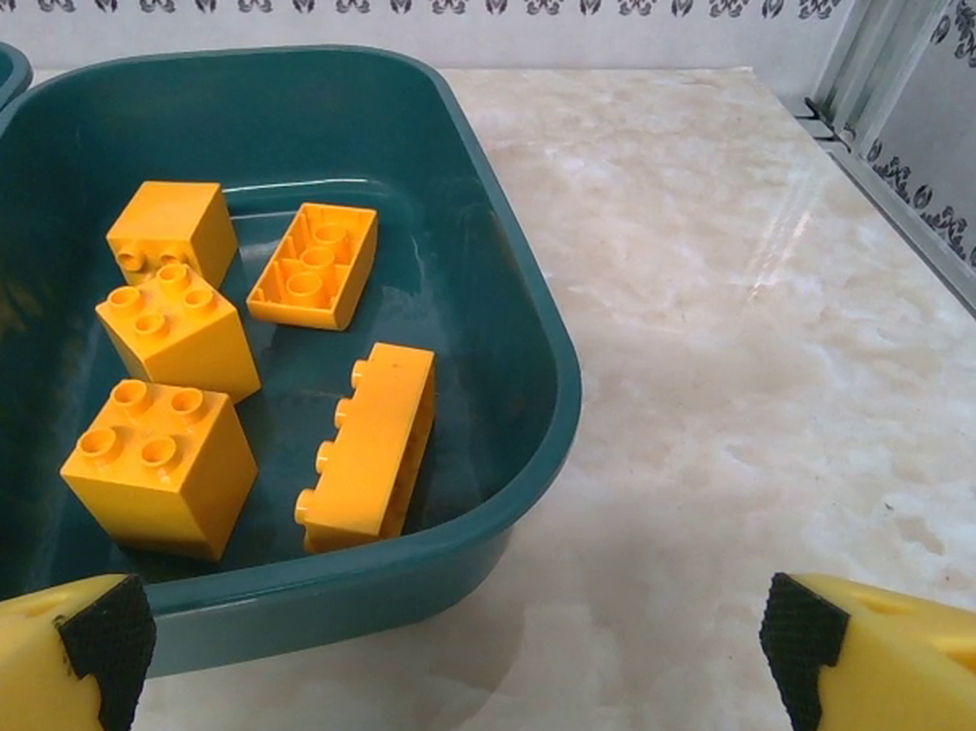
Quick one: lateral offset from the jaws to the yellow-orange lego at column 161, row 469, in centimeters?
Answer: 7 centimeters left, more or less.
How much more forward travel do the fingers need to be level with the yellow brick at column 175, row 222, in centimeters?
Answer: Around 17 centimeters to go.
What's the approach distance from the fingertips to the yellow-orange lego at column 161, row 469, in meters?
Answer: The yellow-orange lego at column 161, row 469: 0.06 meters.
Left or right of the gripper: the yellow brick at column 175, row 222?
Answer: Left!
